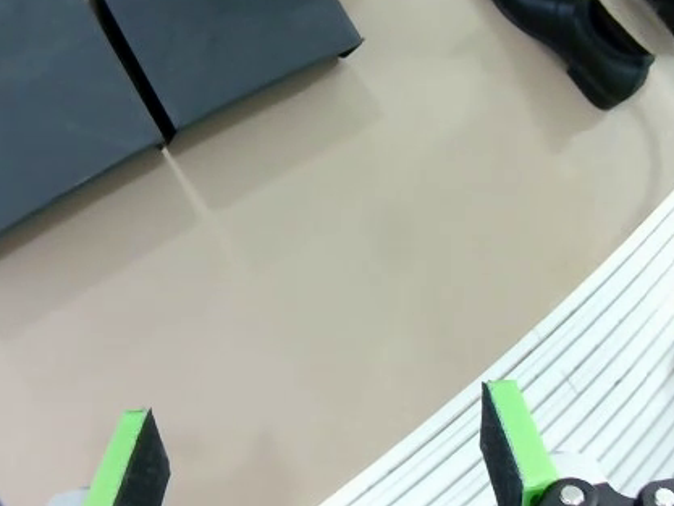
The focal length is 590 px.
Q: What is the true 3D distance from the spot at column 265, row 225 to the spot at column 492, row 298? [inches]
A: 9.4 inches.
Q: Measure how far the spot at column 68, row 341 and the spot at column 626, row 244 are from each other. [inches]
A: 29.7 inches.
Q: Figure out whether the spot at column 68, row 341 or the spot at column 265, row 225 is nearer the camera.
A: The spot at column 68, row 341.
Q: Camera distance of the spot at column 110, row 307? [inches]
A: 19.6 inches.
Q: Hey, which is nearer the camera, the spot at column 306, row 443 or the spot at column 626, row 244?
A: The spot at column 306, row 443.
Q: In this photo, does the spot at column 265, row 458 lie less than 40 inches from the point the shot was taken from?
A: Yes.
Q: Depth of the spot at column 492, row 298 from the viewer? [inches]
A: 23.0 inches.
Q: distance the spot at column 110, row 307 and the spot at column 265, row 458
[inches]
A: 7.5 inches.
